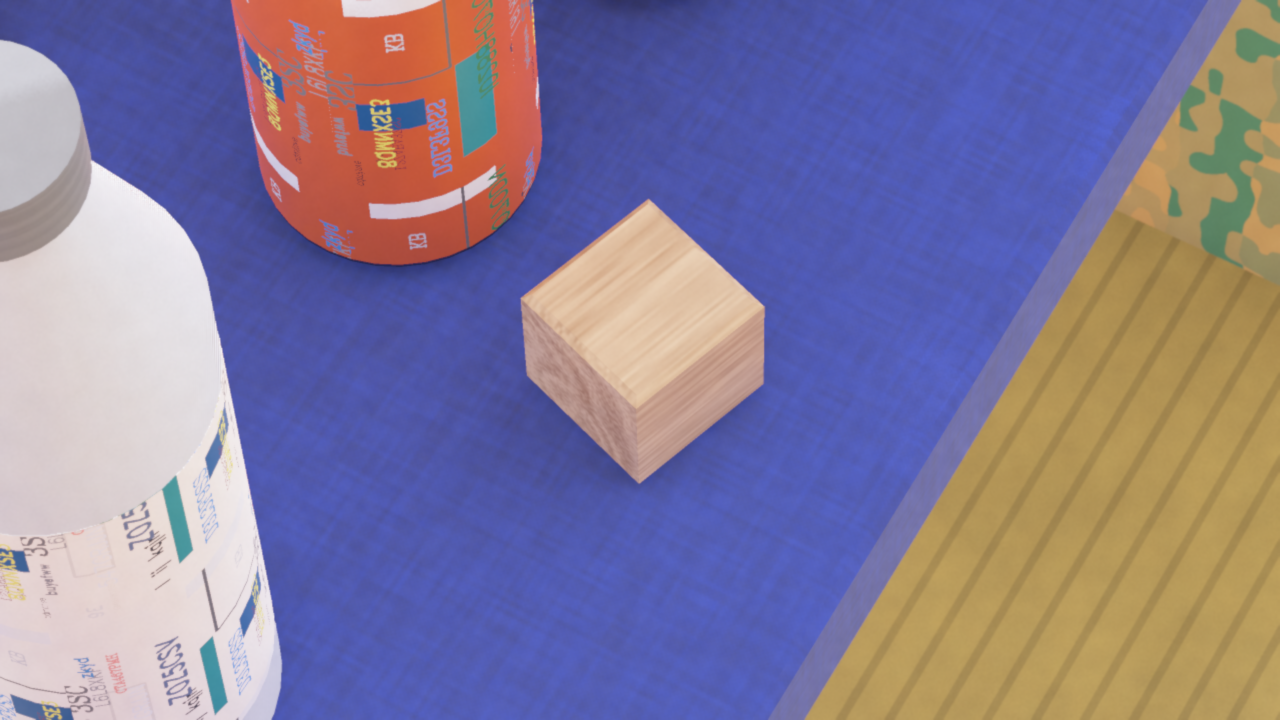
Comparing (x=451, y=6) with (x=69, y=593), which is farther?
(x=451, y=6)

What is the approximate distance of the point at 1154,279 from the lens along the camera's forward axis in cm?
179.7

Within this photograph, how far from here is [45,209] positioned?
2.096ft

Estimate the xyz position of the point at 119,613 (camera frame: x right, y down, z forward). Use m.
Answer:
(-0.083, 0.040, 0.716)

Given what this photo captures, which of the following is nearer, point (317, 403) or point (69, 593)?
point (69, 593)

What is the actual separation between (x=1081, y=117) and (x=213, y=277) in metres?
0.166

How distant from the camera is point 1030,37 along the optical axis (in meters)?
0.859

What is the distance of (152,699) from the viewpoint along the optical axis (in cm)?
74.5

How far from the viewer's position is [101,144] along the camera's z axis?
2.793 ft

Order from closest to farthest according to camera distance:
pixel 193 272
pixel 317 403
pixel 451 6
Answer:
pixel 193 272 < pixel 451 6 < pixel 317 403

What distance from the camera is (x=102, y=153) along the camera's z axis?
85.0 centimetres

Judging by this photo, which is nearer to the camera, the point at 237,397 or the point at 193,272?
the point at 193,272

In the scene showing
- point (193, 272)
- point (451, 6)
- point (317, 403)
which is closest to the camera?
point (193, 272)

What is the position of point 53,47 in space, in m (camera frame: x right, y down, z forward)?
(-0.112, -0.060, 0.862)

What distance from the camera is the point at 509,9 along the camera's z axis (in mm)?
783

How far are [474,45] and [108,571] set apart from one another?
0.128m

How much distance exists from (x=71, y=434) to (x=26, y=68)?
0.059 meters

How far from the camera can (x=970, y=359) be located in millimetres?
825

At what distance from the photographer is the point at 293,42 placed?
0.774 meters

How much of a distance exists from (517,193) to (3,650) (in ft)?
0.502

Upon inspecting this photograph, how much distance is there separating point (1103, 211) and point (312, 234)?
0.153 metres

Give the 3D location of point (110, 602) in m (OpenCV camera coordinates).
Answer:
(-0.084, 0.038, 0.712)
